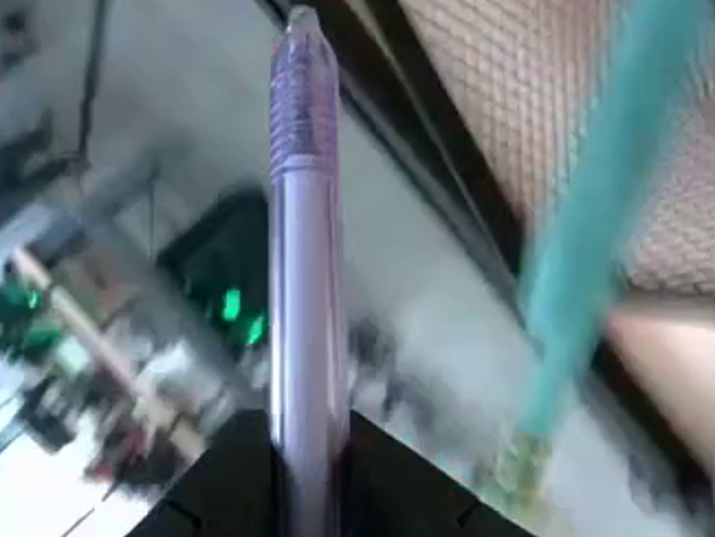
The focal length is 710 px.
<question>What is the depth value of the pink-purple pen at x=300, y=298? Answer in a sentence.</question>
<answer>It's 9.2 cm away.</answer>
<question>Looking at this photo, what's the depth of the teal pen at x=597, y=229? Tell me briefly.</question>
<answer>Close to 12.8 cm.</answer>
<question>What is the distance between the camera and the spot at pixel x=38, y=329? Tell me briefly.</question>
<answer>Approximately 314.7 cm.</answer>
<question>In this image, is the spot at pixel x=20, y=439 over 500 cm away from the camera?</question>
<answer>No.</answer>
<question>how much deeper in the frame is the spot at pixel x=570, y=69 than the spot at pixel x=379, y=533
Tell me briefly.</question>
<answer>16.0 cm, approximately.</answer>
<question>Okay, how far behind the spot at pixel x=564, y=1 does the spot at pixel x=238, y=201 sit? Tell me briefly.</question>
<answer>Approximately 260.2 cm.</answer>
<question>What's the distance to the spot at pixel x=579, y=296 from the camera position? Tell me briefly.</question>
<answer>13.3 cm from the camera.</answer>
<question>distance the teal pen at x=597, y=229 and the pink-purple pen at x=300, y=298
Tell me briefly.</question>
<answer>Roughly 6.0 cm.</answer>
